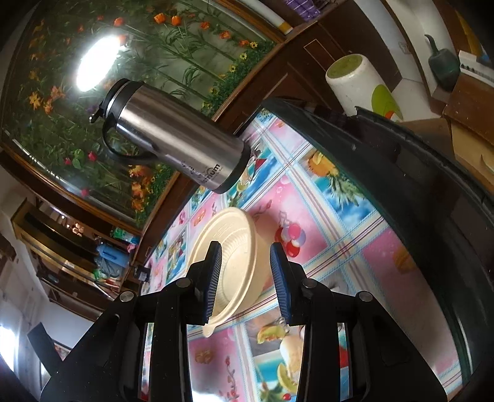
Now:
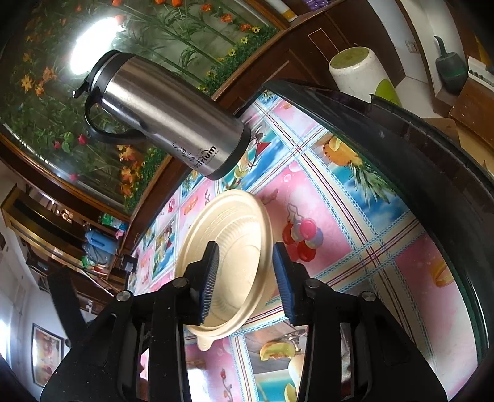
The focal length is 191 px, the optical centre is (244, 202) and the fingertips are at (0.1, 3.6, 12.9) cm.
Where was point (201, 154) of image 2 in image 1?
[207, 171]
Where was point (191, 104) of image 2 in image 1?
[196, 127]
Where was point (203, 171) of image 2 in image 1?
[210, 186]
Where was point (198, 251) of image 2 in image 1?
[203, 255]
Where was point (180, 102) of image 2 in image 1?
[186, 125]
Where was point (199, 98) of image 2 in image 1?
[202, 122]
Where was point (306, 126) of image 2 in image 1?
[295, 143]
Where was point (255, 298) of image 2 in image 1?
[246, 285]
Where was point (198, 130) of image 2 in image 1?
[203, 149]
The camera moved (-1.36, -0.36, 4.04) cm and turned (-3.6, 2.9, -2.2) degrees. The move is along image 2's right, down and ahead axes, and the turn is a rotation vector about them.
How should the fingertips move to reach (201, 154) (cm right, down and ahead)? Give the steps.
Same point in image 1: (207, 171)
Lens distortion: small
Corrected for the turn = (207, 171) rotated by (3.6, -2.9, 2.2) degrees = (198, 156)
Disparity in x = 198 − 201 = -3 px, too small to triangulate
Depth by eye ≈ 29.3 cm
Right of the camera ≈ -6.8 cm
Down from the camera ≈ -7.6 cm
Offset = (right, down, depth) − fingertips = (-6.8, -7.6, 29.3) − (0.1, 3.6, 12.9) = (-6.9, -11.2, 16.4) cm
Between the fingers? no
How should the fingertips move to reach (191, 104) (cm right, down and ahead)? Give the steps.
Same point in image 1: (196, 127)
Lens distortion: too large to triangulate
Depth by eye ≈ 25.3 cm
Right of the camera ≈ -8.0 cm
Down from the camera ≈ -14.6 cm
Offset = (right, down, depth) − fingertips = (-8.0, -14.6, 25.3) − (0.1, 3.6, 12.9) = (-8.1, -18.2, 12.4) cm
Between the fingers? no
